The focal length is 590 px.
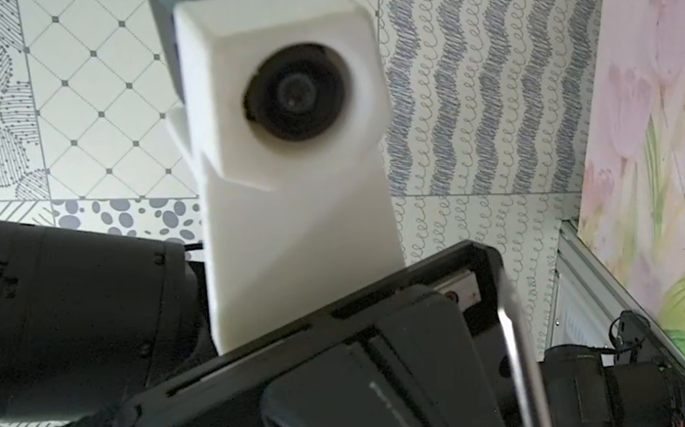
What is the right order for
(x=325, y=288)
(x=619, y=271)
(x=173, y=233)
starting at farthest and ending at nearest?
(x=173, y=233) → (x=619, y=271) → (x=325, y=288)

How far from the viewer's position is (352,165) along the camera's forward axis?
136 millimetres

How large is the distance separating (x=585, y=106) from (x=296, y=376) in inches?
27.15

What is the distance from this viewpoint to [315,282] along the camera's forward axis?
16.2 cm

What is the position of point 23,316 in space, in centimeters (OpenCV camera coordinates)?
(-8.3, 2.7, 19.9)

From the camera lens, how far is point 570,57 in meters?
0.702

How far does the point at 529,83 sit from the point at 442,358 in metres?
0.644

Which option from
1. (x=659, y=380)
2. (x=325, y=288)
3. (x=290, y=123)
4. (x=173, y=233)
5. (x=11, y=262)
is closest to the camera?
(x=290, y=123)

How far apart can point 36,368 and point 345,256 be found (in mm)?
97

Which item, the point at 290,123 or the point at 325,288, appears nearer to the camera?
the point at 290,123

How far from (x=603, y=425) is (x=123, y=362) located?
16.52 inches

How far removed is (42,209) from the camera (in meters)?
0.757

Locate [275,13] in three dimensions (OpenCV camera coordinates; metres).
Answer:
(-0.011, -0.035, 0.117)

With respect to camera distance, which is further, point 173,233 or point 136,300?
point 173,233

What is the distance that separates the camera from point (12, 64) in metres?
0.706

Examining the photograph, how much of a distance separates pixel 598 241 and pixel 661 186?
0.159 m

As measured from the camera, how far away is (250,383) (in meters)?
0.142

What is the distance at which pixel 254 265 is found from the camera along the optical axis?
15.3 cm

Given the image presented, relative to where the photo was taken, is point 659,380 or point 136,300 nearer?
point 136,300

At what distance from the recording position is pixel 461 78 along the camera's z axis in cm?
70.9

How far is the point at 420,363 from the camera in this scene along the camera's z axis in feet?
0.435

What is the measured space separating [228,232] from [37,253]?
8.7 centimetres

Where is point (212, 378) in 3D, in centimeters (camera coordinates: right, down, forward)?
(-2.7, 3.5, 15.1)
